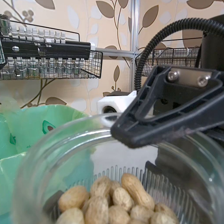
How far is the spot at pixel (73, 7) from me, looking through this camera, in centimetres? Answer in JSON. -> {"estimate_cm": 59.8}
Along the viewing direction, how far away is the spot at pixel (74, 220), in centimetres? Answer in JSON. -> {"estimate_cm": 8.3}
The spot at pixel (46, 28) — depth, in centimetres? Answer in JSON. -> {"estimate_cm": 55.0}
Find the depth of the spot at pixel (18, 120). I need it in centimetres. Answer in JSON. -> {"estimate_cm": 34.3}
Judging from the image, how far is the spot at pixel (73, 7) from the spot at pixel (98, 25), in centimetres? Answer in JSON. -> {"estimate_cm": 12.7}
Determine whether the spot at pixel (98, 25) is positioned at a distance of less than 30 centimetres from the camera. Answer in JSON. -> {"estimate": false}
